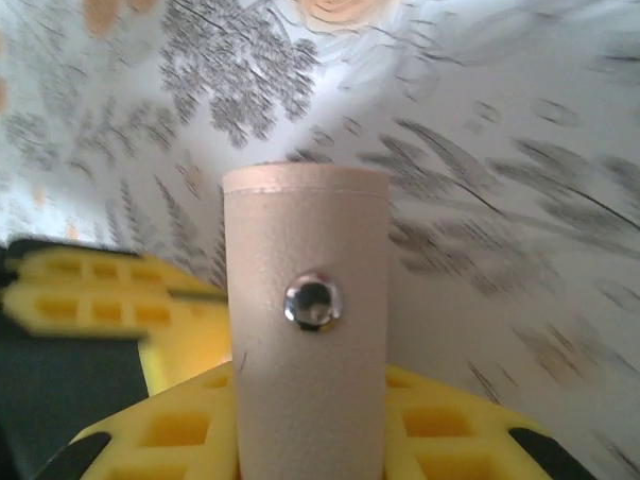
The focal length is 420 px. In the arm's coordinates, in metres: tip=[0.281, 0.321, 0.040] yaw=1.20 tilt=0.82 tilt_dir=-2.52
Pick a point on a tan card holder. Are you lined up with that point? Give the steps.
Tan card holder: pixel (306, 246)
Where the gripper would land if lowered vertically: (308, 382)
Gap right in the picture ≈ 0.027 m
Gap up in the picture ≈ 0.034 m
Picture right, in the arm's axes = (cos(yaw), sin(yaw)) = (cos(1.20), sin(1.20)) = (0.362, 0.932)
Picture up, in the arm's axes = (-sin(yaw), cos(yaw)) = (-0.932, 0.362)
Move = gap right × picture right + gap up × picture up = 0.027 × (0.362, 0.932) + 0.034 × (-0.932, 0.362) = (-0.022, 0.037) m
Target = tip + move = (0.281, 0.321) + (-0.022, 0.037) = (0.259, 0.358) m
Length of the move = √((-0.022)² + 0.037²) = 0.043 m
Lined up (within 0.02 m)? 0.043 ≥ 0.02, so no
